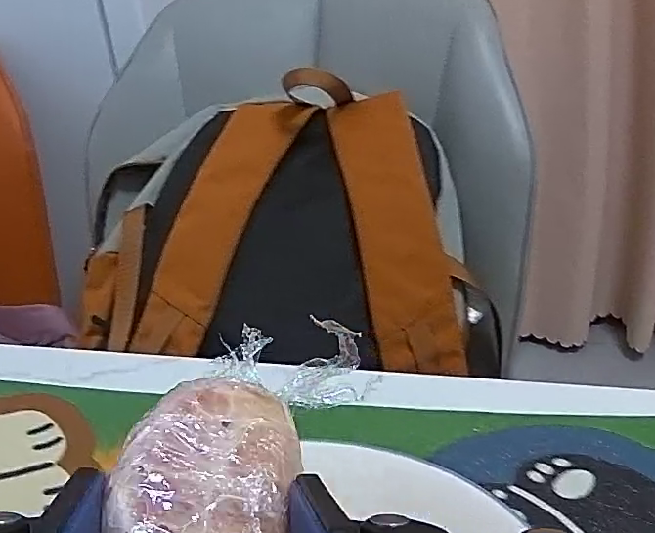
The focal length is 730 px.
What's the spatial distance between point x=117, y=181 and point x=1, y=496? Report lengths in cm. Around 46.0 cm.
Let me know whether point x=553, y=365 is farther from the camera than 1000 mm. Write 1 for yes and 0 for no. 1
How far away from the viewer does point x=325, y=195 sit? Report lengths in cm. Around 63.6 cm.
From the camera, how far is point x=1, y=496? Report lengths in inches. Around 12.8 in.
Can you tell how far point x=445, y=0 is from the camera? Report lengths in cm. Around 68.5 cm.
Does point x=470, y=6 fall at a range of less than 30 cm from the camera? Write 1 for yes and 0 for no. 0
